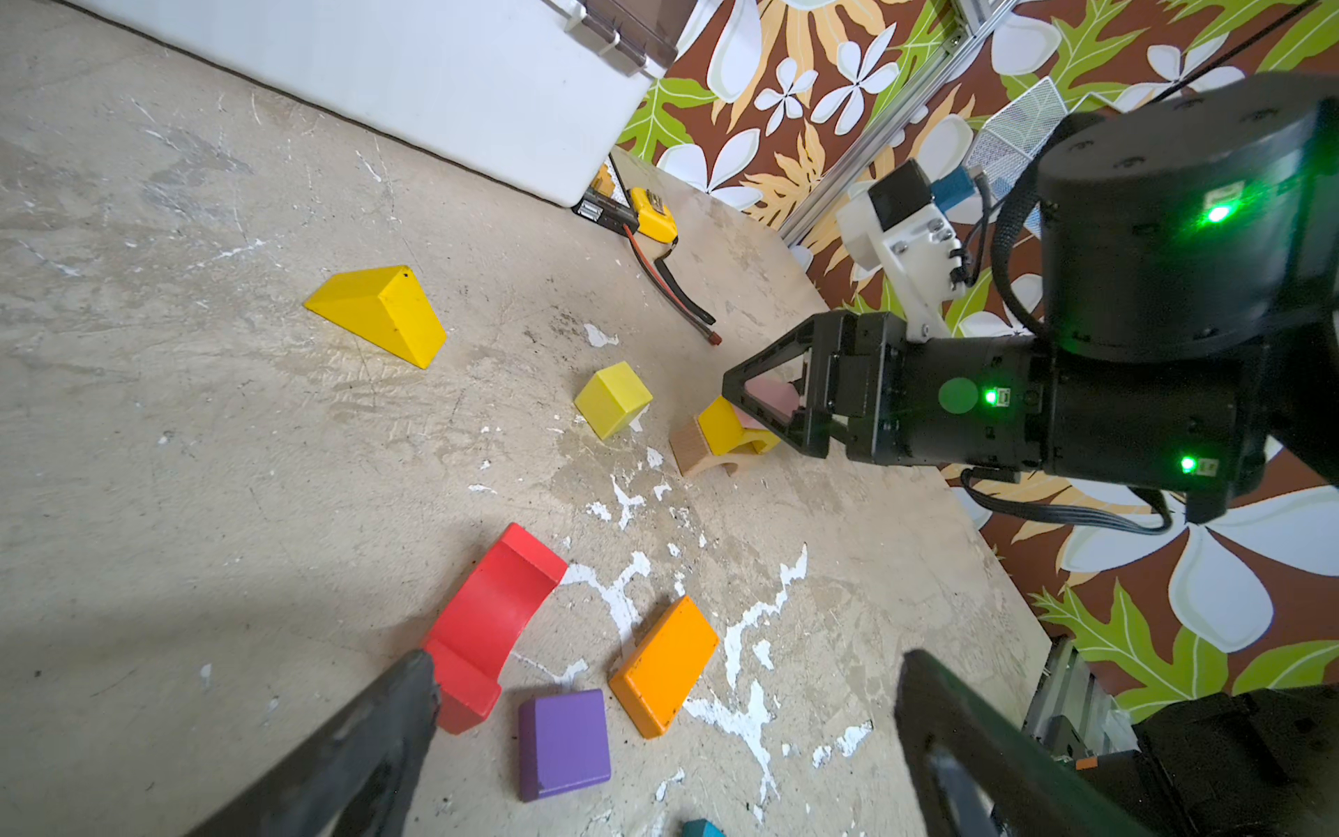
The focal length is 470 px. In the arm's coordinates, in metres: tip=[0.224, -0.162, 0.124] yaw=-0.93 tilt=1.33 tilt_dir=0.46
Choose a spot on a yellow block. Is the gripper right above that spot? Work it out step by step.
Yellow block: pixel (374, 303)
Going straight down, the gripper lands at: (457, 790)
Gap right in the picture ~ -0.099 m
Gap up in the picture ~ 0.157 m
Picture right, in the arm's axes = (cos(yaw), sin(yaw)) = (cos(-0.93), sin(-0.93)) = (0.598, -0.802)
Picture up, in the arm's axes = (-sin(yaw), cos(yaw)) = (0.802, 0.598)
Move = gap right * picture right + gap up * picture up = -0.099 * (0.598, -0.802) + 0.157 * (0.802, 0.598) = (0.067, 0.173) m
Goal = tip + move = (0.224, -0.162) + (0.067, 0.173) = (0.291, 0.011) m
Length of the move = sqrt(0.067**2 + 0.173**2) = 0.186 m
Lined up (within 0.02 m)? 0.186 >= 0.02, so no
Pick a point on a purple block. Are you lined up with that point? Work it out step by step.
Purple block: pixel (565, 739)
Going straight down, the gripper lands at: (457, 790)
Gap right in the picture ~ 0.031 m
Gap up in the picture ~ 0.014 m
Picture right, in the arm's axes = (cos(yaw), sin(yaw)) = (cos(-0.93), sin(-0.93)) = (0.598, -0.802)
Picture up, in the arm's axes = (-sin(yaw), cos(yaw)) = (0.802, 0.598)
Move = gap right * picture right + gap up * picture up = 0.031 * (0.598, -0.802) + 0.014 * (0.802, 0.598) = (0.030, -0.016) m
Goal = tip + move = (0.224, -0.162) + (0.030, -0.016) = (0.254, -0.178) m
Length of the move = sqrt(0.030**2 + (-0.016)**2) = 0.034 m
Lined up (within 0.02 m)? 0.034 >= 0.02, so no
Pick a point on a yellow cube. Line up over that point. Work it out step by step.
Yellow cube: pixel (616, 396)
Going straight down, the gripper lands at: (457, 790)
Gap right in the picture ~ 0.028 m
Gap up in the picture ~ 0.173 m
Picture right, in the arm's axes = (cos(yaw), sin(yaw)) = (cos(-0.93), sin(-0.93)) = (0.598, -0.802)
Picture up, in the arm's axes = (-sin(yaw), cos(yaw)) = (0.802, 0.598)
Move = gap right * picture right + gap up * picture up = 0.028 * (0.598, -0.802) + 0.173 * (0.802, 0.598) = (0.155, 0.081) m
Goal = tip + move = (0.224, -0.162) + (0.155, 0.081) = (0.379, -0.081) m
Length of the move = sqrt(0.155**2 + 0.081**2) = 0.175 m
Lined up already (within 0.02 m)? 0.175 >= 0.02, so no
